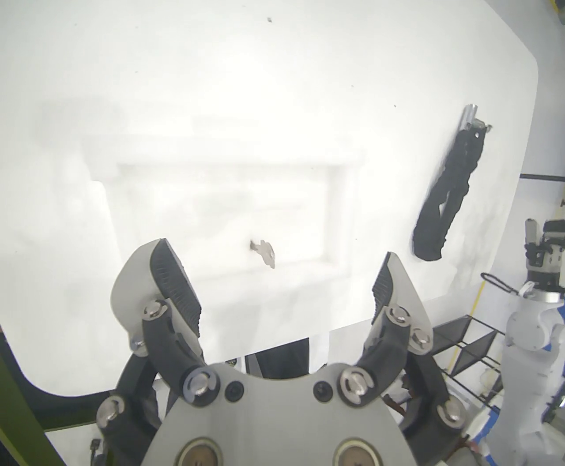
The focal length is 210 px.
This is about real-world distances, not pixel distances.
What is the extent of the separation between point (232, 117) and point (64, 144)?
0.15 m

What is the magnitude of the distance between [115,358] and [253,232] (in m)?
0.21

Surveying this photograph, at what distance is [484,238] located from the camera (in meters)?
0.51

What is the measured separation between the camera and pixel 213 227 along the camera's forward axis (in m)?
0.22

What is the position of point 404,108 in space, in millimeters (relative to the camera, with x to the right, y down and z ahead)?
(182, -192, 294)

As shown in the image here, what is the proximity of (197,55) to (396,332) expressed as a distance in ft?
0.84

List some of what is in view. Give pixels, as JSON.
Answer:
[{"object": "small metal key", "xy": [264, 254]}]

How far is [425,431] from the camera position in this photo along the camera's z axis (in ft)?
0.19

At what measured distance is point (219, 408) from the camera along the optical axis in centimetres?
5.5

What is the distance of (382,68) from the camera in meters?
0.26

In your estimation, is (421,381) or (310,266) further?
(310,266)

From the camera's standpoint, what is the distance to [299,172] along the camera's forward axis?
248mm

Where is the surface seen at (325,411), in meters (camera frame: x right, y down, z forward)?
(0.012, 0.045, 0.054)

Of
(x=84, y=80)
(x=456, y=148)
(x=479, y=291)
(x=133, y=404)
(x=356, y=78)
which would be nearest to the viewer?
(x=133, y=404)

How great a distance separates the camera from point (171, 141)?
0.630 feet

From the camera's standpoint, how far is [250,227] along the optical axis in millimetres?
239

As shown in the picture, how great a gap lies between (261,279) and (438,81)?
1.316 feet

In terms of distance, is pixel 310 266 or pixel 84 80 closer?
pixel 84 80
